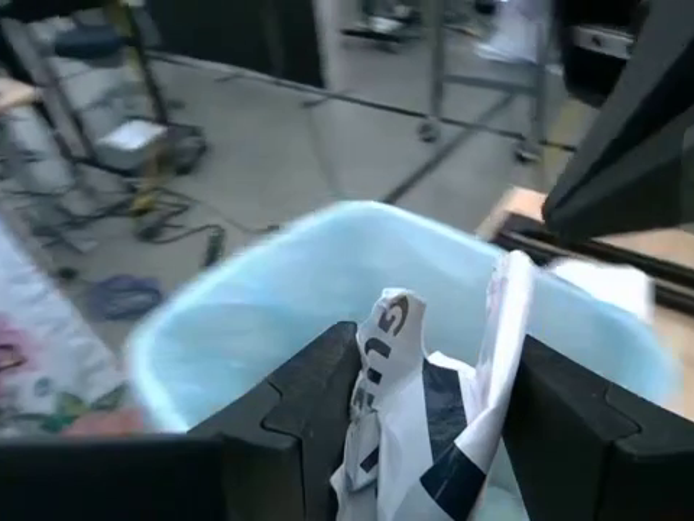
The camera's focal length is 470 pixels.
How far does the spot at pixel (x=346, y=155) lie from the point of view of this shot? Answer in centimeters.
The depth is 269.1 cm.
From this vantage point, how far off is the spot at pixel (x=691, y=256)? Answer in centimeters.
Close to 62.0 cm.
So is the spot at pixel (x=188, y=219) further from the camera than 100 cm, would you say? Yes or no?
yes
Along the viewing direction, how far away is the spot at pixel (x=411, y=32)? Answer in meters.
About 3.849 m from the camera.
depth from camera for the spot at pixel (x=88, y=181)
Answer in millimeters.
Approximately 2843 mm.
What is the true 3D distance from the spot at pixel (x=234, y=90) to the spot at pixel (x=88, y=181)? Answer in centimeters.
Straight line: 138.8 cm.
